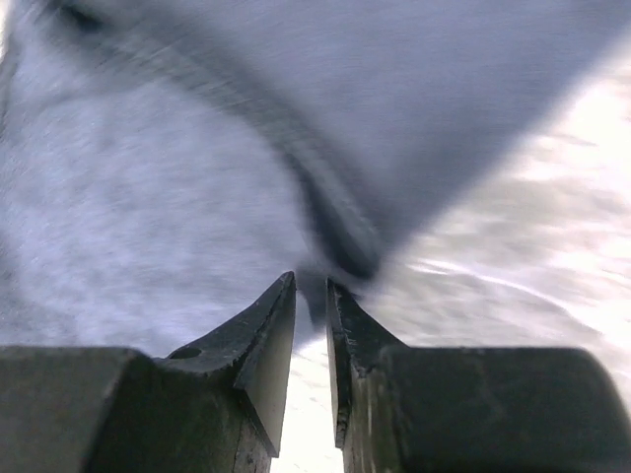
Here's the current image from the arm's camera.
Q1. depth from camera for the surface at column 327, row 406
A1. 20.7 centimetres.

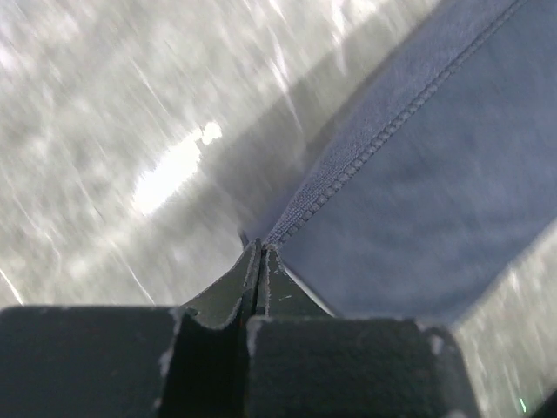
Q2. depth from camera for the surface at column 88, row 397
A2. 2.9 centimetres.

